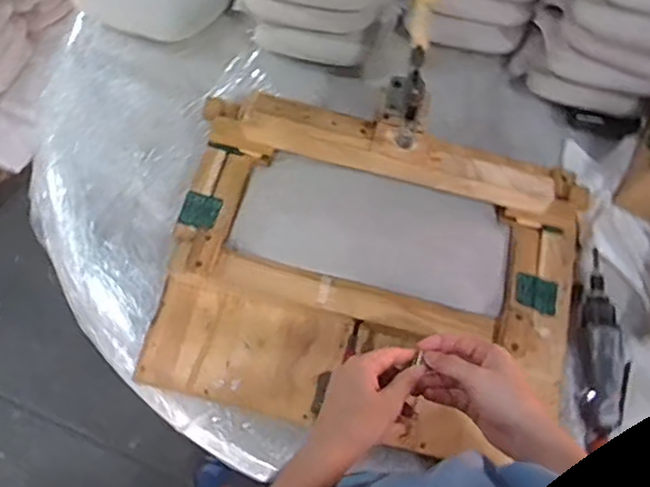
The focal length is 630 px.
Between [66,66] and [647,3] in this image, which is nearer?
[647,3]

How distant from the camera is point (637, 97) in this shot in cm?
88.7

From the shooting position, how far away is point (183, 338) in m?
0.816

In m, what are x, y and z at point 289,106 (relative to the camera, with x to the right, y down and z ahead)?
(-0.044, -0.174, 0.795)

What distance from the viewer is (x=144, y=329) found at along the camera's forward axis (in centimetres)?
83.5

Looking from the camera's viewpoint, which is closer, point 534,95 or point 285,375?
point 285,375

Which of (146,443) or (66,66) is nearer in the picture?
(66,66)

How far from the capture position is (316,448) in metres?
0.555

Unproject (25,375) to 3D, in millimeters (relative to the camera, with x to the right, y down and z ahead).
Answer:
(-759, 334, 1591)

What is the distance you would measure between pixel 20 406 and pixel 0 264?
36.9 centimetres

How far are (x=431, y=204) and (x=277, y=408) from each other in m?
0.329

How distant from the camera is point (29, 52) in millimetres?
1707

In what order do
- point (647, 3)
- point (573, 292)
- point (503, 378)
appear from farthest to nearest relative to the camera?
point (573, 292), point (647, 3), point (503, 378)

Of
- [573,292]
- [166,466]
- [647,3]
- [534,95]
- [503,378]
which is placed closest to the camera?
[503,378]

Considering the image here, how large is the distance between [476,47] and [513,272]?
1.223 feet

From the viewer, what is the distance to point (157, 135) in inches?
36.46

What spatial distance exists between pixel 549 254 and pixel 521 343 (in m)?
0.135

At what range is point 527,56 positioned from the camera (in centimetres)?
95.4

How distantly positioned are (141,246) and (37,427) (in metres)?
0.943

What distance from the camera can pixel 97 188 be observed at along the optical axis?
2.953 feet

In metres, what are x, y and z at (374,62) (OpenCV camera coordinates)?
(0.078, -0.284, 0.987)

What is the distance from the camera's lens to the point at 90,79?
960 millimetres

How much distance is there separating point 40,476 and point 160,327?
956 millimetres
